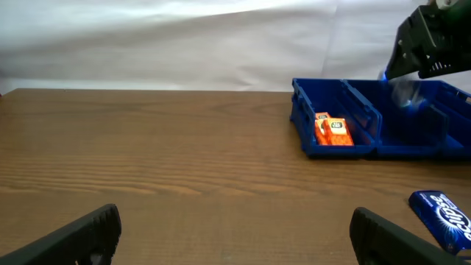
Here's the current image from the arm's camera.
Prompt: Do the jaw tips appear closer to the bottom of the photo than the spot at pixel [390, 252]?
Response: no

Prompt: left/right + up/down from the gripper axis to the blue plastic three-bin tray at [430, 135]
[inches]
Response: right by 12, then down by 4

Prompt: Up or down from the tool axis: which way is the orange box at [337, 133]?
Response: down

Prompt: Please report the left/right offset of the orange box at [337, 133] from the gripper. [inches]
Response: right by 6

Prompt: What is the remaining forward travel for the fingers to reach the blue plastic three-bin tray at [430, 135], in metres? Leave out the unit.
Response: 0.28

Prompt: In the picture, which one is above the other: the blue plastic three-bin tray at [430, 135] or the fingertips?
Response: the blue plastic three-bin tray at [430, 135]

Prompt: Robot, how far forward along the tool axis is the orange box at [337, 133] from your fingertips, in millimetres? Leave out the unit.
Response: 282

